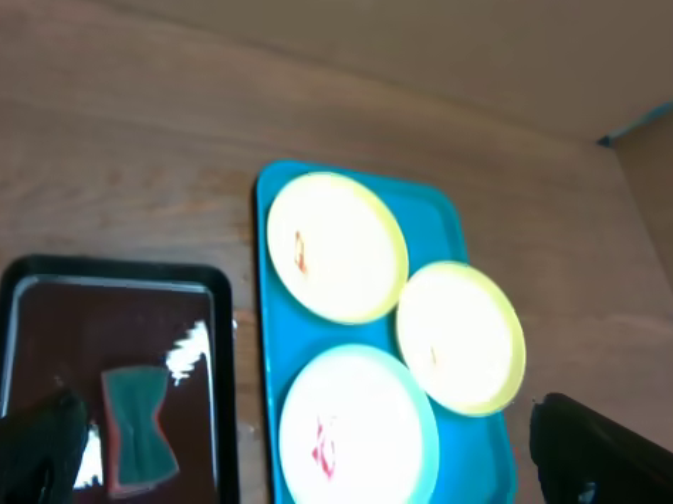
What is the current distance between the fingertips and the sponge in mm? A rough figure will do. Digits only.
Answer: 345
